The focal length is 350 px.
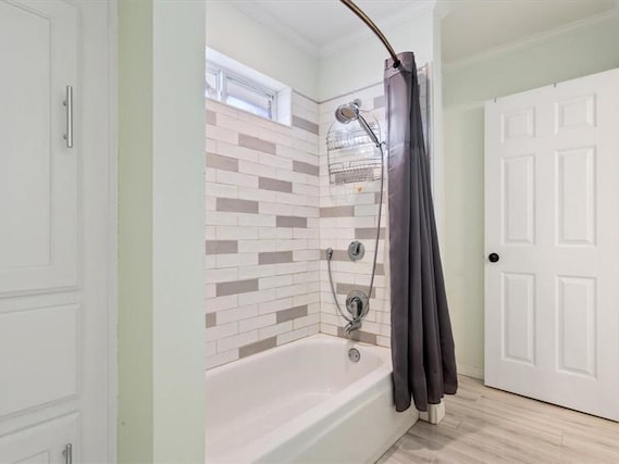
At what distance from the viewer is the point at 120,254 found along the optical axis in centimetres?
97

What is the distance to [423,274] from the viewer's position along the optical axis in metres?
1.91

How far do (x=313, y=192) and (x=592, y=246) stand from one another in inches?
70.8

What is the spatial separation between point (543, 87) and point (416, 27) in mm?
1001

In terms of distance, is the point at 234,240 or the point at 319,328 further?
the point at 319,328

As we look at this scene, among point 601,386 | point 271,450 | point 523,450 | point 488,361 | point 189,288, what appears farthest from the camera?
point 488,361

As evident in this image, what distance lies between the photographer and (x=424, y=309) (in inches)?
74.6

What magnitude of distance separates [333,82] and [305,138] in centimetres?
48

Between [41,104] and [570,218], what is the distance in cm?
276

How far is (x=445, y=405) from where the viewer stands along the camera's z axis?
2286mm

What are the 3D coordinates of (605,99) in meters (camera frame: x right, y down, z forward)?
(1.79, -0.81, 2.16)

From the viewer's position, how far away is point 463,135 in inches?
110

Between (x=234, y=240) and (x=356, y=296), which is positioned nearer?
(x=234, y=240)

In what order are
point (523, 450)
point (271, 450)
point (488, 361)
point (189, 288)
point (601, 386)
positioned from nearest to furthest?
point (189, 288), point (271, 450), point (523, 450), point (601, 386), point (488, 361)

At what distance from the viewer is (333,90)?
255 centimetres

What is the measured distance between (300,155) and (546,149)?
164cm

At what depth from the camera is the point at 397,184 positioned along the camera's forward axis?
1920mm

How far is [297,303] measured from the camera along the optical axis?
2.43m

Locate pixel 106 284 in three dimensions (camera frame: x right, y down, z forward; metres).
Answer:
(-0.58, 0.15, 0.97)

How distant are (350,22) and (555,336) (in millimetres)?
2454

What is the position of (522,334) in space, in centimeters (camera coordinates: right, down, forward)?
(147, 71, 245)

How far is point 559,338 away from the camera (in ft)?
7.61

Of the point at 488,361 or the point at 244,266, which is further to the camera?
the point at 488,361
